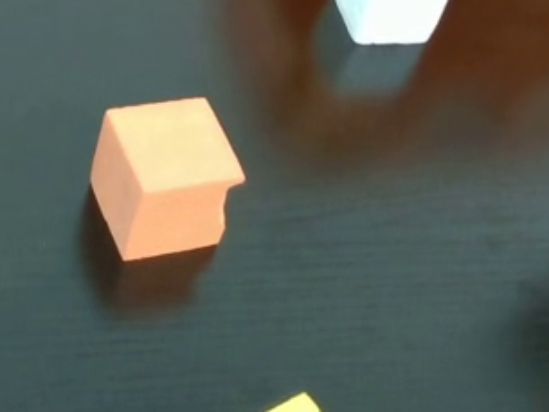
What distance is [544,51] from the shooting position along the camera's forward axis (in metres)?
0.52

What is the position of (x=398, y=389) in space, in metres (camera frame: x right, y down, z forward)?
(0.042, 0.062, 0.368)

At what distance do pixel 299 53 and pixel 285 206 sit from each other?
0.289ft

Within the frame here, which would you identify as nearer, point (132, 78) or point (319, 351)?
point (319, 351)

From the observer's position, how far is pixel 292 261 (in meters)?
0.39

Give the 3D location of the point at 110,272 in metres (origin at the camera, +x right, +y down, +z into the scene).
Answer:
(-0.055, 0.022, 0.366)

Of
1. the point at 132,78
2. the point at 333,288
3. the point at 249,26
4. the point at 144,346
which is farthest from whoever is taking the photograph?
the point at 249,26

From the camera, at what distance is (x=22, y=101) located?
0.41 metres

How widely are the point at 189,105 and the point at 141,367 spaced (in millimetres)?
93

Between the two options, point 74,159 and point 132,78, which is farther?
point 132,78

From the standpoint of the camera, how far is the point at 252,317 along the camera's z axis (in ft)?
1.22

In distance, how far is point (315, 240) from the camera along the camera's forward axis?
1.319ft

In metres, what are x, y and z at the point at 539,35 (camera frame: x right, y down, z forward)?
(0.120, -0.077, 0.523)

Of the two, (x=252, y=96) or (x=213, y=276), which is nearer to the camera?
(x=213, y=276)

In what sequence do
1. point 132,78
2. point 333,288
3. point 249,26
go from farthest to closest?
1. point 249,26
2. point 132,78
3. point 333,288

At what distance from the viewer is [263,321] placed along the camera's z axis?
37.0 cm

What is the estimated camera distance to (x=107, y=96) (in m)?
0.42

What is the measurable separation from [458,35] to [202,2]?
0.385 ft

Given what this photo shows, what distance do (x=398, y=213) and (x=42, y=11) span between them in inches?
6.47

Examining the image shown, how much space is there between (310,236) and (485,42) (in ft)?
0.51

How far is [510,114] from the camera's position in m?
0.48

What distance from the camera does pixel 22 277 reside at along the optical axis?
0.35 metres

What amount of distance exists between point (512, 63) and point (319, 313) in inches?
7.15
